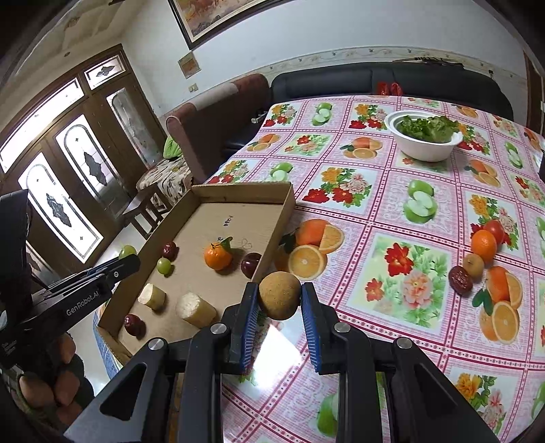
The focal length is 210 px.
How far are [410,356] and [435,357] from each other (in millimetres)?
129

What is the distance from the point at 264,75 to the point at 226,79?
484mm

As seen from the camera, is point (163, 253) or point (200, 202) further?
point (200, 202)

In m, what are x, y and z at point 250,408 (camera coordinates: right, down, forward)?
(-0.025, 0.155, 0.138)

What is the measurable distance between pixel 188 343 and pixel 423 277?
21.1 cm

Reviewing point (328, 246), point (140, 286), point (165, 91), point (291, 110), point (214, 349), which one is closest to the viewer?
point (214, 349)

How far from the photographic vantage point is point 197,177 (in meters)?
1.451

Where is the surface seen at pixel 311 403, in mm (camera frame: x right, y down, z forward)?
(27, 140, 132)

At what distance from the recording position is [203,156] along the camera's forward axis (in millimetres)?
1312

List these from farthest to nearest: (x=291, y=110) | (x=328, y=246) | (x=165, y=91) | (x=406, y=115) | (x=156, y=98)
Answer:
(x=156, y=98)
(x=165, y=91)
(x=291, y=110)
(x=406, y=115)
(x=328, y=246)

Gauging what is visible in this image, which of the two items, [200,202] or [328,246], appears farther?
[200,202]

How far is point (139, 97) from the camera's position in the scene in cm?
215.1

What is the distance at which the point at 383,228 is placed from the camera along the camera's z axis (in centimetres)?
23.1

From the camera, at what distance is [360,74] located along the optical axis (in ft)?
3.313

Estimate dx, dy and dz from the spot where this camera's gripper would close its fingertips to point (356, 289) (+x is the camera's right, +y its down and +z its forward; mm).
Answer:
(76, 18, 65)

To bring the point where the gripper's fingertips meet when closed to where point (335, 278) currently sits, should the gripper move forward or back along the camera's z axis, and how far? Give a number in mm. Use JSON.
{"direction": "forward", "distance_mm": 80}

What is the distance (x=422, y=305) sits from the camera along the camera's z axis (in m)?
0.156

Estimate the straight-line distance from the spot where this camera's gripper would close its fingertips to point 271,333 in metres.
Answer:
0.084

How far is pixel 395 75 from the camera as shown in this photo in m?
0.876

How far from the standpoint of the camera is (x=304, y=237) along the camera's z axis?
10.20 inches

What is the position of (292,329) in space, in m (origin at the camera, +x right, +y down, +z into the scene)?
(0.013, 0.090, 0.185)

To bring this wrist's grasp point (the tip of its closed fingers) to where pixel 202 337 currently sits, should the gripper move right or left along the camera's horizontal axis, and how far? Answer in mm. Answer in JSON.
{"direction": "left", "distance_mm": 29}

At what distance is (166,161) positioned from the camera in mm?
2282

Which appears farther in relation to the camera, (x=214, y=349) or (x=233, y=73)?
(x=233, y=73)

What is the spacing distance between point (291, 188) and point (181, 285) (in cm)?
19.6

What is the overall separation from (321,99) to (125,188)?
3071 mm

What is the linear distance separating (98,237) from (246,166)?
9.884 ft
